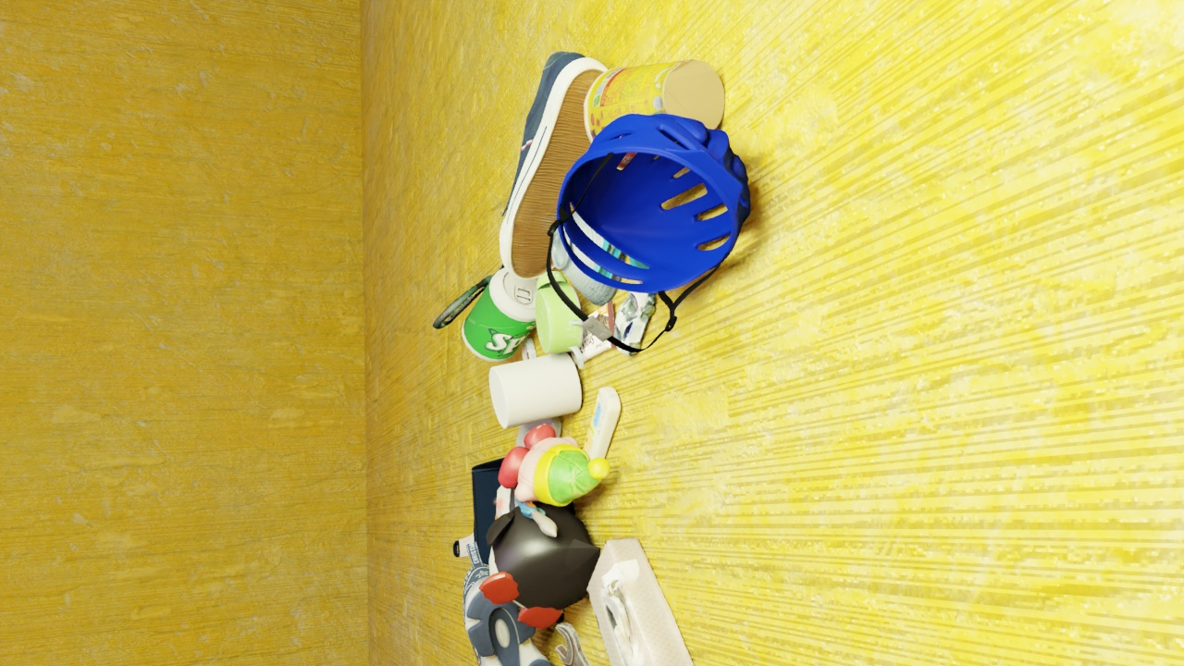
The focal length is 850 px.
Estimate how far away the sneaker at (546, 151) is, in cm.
106.3
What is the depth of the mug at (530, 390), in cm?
108.6
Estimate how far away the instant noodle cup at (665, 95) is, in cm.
79.6
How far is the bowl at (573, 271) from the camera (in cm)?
100.6
